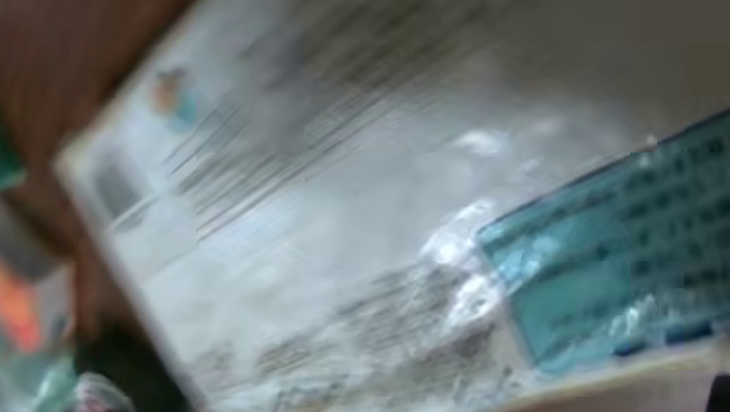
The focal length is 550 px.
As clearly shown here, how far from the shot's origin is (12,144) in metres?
0.271

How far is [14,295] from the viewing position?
0.265m

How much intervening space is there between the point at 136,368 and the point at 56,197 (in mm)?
88

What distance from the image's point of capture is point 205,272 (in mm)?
164

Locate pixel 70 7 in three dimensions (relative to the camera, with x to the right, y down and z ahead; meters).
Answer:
(-0.106, -0.071, 0.210)

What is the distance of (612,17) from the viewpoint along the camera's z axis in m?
0.112

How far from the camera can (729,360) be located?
121 millimetres

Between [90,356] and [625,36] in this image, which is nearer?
[625,36]

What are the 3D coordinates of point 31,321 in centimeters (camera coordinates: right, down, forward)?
(-15.9, 5.5, 27.1)

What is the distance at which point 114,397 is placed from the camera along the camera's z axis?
0.858ft

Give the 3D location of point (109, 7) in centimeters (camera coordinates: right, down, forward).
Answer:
(-8.7, -6.7, 19.9)

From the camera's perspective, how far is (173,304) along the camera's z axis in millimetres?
178

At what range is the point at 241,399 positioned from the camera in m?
0.172

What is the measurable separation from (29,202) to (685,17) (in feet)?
0.961

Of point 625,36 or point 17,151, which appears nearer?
point 625,36

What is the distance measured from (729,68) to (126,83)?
19.0cm

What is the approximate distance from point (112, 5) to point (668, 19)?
0.174 meters

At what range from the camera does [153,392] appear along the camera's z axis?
0.853ft

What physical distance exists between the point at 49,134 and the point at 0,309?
9.7cm

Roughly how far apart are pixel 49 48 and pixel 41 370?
0.170 m
